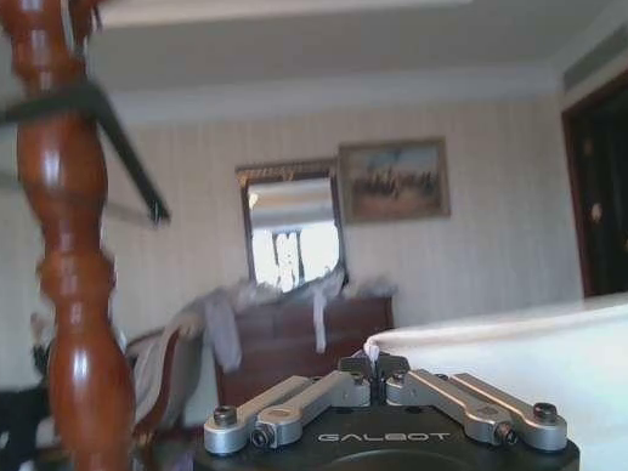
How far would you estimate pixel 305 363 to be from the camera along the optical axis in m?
3.016

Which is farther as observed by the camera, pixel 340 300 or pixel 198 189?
pixel 198 189

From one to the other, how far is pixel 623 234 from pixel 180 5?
3.270m

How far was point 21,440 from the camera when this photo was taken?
260.5 cm

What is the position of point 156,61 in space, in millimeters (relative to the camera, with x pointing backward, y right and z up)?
(-3122, -991, 1097)

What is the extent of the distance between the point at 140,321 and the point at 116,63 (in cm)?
174.5

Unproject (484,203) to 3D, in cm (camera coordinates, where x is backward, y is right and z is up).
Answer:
(-363.5, 131.3, 24.8)

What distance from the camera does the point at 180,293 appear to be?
11.603 feet

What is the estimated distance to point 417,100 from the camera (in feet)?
12.135

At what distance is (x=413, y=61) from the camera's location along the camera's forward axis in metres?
3.494

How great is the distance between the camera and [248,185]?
3.580 m

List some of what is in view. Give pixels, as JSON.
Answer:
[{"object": "clothes hanger", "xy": [89, 98]}]

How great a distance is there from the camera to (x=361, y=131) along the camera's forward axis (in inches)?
144.47

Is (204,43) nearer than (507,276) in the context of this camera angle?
Yes

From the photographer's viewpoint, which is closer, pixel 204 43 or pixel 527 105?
pixel 204 43

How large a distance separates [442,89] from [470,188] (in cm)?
80.6

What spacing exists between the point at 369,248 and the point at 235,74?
156.7 centimetres

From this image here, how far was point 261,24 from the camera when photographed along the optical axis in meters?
2.801
